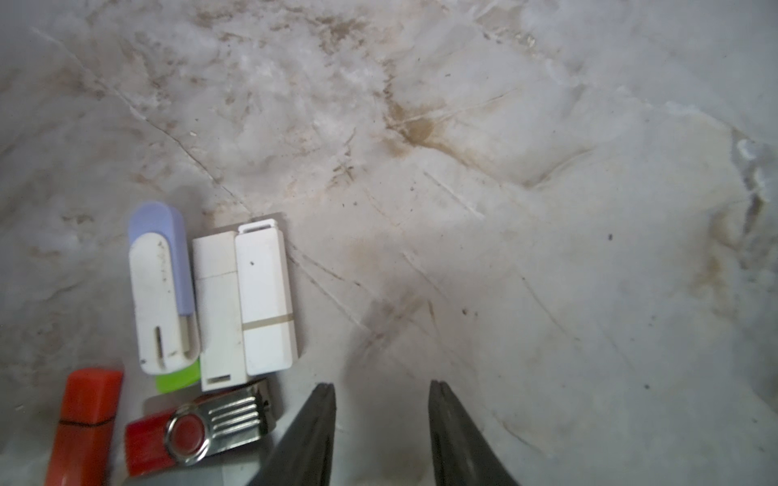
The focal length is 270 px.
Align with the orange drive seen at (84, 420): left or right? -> Left.
